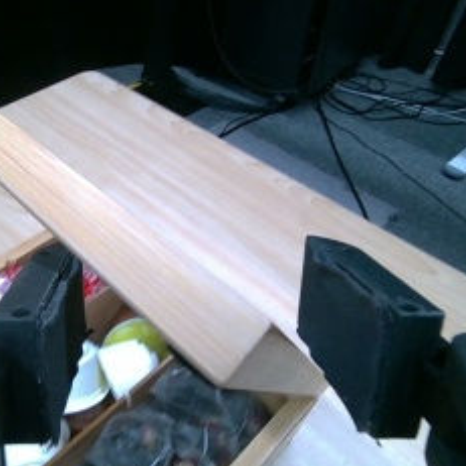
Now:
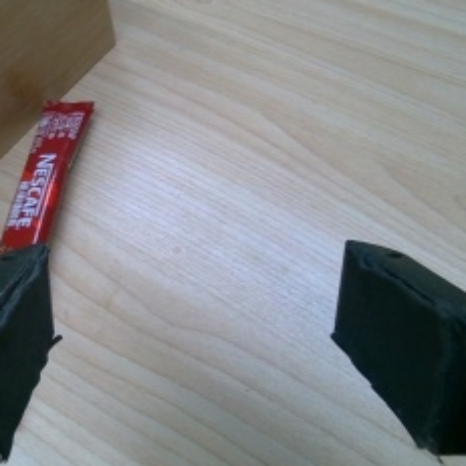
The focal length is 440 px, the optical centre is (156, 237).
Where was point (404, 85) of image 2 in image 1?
out of view
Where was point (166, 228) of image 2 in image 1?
out of view
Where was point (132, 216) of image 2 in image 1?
out of view
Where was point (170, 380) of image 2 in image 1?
out of view
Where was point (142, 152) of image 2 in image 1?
out of view
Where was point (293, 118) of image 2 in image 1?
out of view
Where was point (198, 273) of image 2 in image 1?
out of view
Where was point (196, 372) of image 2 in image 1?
out of view
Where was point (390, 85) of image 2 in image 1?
out of view
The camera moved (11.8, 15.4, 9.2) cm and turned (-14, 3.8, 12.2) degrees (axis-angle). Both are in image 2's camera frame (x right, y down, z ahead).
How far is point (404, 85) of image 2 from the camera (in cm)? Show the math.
Match in image 1: out of view, so can't triangulate
Depth ≈ 21.8 cm
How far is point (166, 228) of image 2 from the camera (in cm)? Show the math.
Match in image 1: out of view, so can't triangulate
Depth ≈ 19.2 cm
